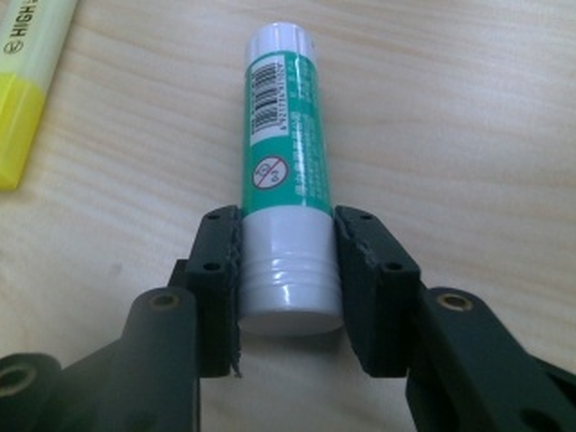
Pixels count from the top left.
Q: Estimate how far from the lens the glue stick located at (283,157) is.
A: Looks like 9 cm.
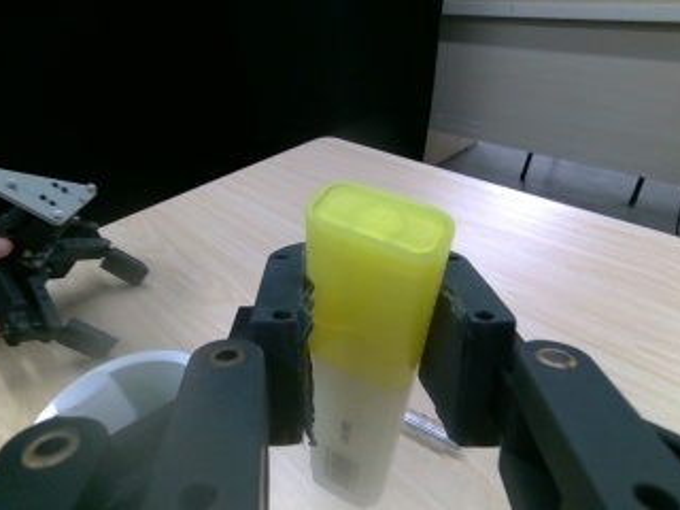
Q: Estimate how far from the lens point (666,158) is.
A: Looks like 145 cm.
